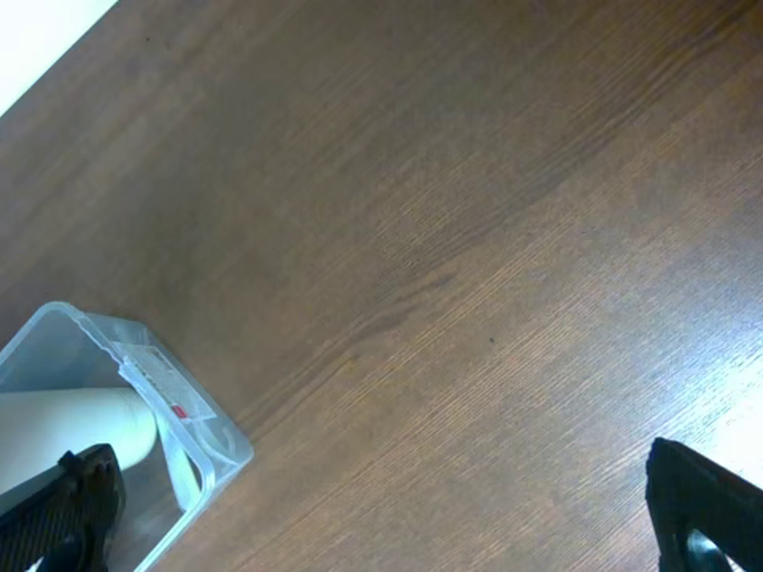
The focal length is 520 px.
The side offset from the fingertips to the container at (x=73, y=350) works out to 247 mm left.
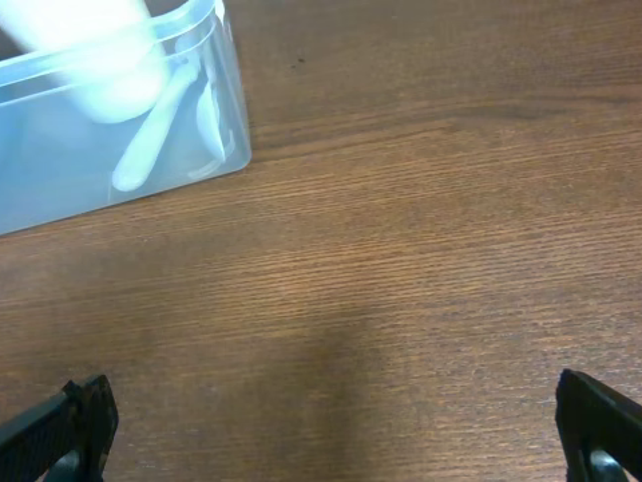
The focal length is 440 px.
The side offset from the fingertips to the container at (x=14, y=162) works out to 144 mm left.
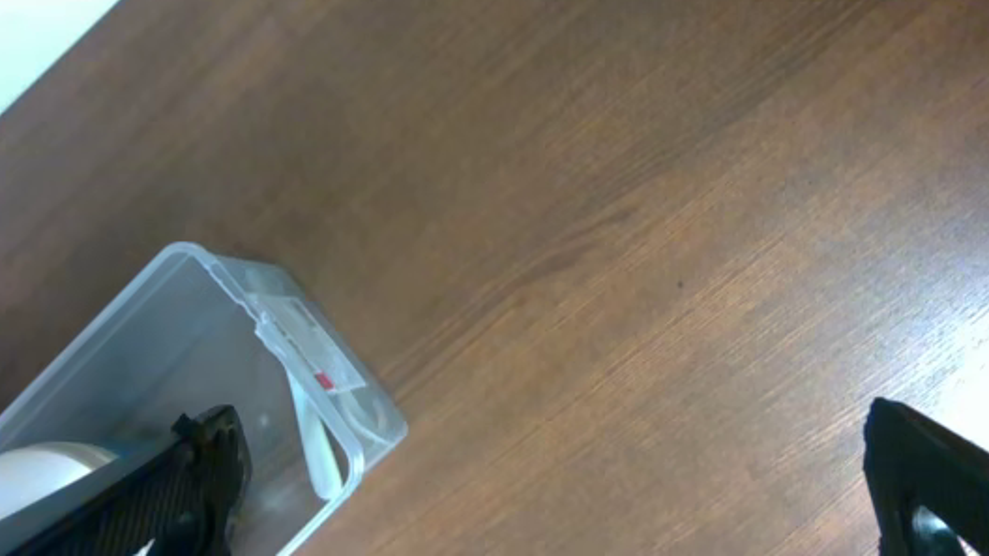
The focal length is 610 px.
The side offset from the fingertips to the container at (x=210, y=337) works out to 253 mm left.
